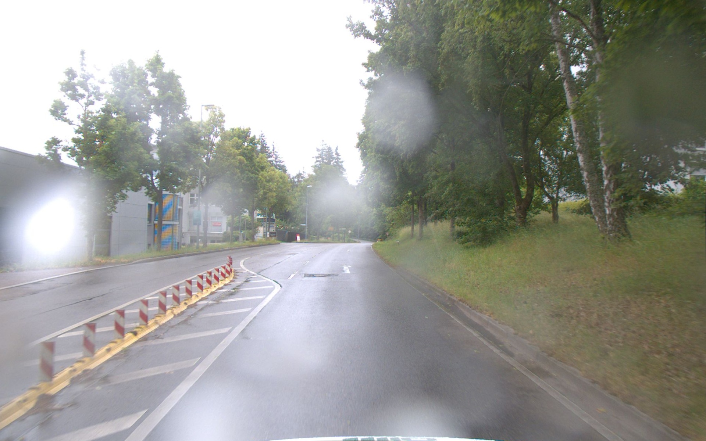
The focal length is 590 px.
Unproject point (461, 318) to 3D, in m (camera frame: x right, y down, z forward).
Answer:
(1.74, 1.63, 10.07)

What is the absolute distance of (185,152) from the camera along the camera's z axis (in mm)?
30619

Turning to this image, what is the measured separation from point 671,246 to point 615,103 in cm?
546

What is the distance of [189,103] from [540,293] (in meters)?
26.9

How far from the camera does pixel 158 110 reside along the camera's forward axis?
2910 cm

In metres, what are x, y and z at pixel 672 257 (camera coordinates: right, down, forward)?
(5.71, 0.70, 10.79)

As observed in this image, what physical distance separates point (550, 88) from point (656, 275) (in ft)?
41.8

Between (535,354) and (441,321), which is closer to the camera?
(535,354)

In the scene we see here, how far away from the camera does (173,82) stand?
3012 cm

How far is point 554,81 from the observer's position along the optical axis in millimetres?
18671

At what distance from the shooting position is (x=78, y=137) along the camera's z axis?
2337cm

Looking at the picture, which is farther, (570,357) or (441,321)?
(441,321)

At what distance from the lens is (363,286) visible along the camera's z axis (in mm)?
15361

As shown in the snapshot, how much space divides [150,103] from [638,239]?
76.5 feet

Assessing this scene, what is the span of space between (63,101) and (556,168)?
19926mm

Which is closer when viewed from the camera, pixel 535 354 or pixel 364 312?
pixel 535 354

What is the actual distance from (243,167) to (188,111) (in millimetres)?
15929

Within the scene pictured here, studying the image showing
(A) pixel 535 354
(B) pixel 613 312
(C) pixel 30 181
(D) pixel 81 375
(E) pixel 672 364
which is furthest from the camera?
(C) pixel 30 181

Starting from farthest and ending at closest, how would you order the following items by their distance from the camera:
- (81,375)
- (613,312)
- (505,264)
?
1. (505,264)
2. (613,312)
3. (81,375)

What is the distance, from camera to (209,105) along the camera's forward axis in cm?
3899

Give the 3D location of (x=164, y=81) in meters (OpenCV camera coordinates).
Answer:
(-9.80, -6.51, 29.94)

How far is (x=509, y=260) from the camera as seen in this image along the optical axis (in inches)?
623

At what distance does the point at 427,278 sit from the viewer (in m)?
15.7
